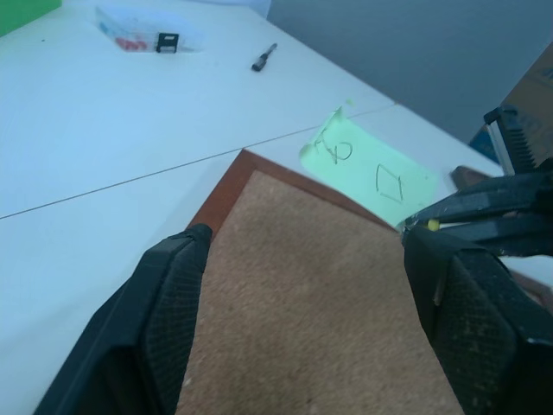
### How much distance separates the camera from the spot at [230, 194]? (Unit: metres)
0.245 metres

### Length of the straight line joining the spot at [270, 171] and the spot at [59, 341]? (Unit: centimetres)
18.5 centimetres

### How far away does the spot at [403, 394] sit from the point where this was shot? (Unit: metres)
0.174 metres

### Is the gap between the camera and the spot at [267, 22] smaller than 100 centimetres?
yes

